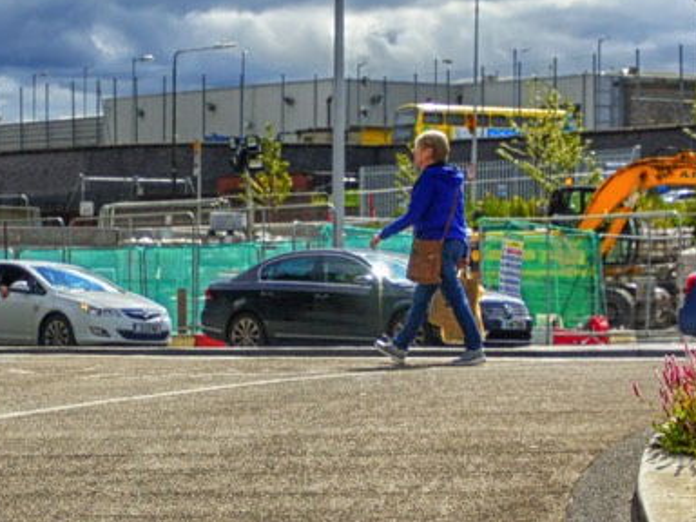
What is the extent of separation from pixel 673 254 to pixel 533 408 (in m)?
19.8

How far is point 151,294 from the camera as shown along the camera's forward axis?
34.1 meters

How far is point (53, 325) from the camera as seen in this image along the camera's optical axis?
26715 mm

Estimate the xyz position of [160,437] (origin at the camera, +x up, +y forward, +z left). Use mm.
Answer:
(-875, 10287, 926)

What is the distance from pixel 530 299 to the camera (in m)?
29.5

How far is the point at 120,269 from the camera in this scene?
1337 inches

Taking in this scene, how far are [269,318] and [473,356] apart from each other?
880 centimetres

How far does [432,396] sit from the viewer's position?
1204cm

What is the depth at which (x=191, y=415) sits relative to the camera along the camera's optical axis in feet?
36.9

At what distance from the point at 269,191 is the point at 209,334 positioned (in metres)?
44.7

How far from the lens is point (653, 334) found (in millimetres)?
29265

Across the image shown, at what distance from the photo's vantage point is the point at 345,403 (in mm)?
11704

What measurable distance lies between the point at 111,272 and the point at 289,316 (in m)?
9.57

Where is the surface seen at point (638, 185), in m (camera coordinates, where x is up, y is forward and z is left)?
(1.30, 36.87, -4.99)

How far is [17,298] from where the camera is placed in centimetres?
2705

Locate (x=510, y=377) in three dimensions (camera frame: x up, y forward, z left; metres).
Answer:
(-0.76, 13.83, -1.05)

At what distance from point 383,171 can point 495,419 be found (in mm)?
59177
